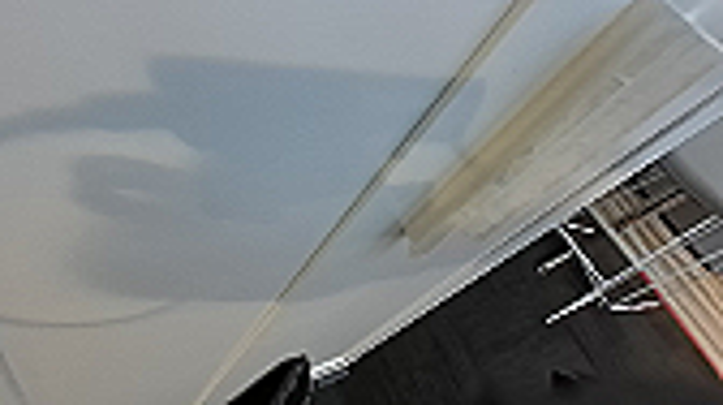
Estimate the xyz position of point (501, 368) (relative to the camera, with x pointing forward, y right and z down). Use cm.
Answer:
(145.8, 54.9, 58.8)

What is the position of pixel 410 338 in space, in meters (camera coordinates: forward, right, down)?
(1.359, 0.192, 0.440)

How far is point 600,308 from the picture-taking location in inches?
78.10

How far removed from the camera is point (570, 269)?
206.7cm

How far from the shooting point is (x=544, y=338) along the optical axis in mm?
1663

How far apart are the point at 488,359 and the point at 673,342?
1405 millimetres

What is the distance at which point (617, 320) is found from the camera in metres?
1.986

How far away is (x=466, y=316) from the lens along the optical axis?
5.059 ft

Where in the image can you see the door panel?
(217, 161)

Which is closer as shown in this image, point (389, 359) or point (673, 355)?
point (389, 359)

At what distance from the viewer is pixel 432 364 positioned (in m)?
1.335

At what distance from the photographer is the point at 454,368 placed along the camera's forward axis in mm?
1364

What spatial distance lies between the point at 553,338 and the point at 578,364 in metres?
0.146

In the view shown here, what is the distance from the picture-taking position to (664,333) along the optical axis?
6.931 feet

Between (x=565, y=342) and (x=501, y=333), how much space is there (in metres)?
0.379

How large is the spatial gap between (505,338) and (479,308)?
0.496 feet
